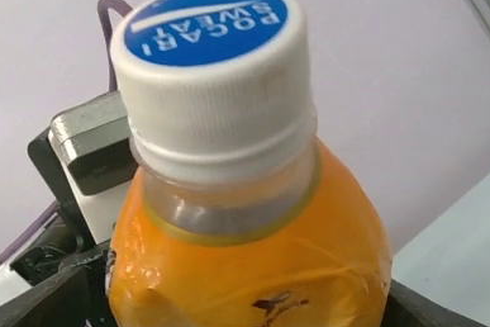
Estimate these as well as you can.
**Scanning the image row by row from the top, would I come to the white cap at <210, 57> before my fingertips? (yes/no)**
yes

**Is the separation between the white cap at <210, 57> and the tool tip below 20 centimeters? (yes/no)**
yes

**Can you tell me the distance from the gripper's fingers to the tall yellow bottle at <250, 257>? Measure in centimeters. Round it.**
6

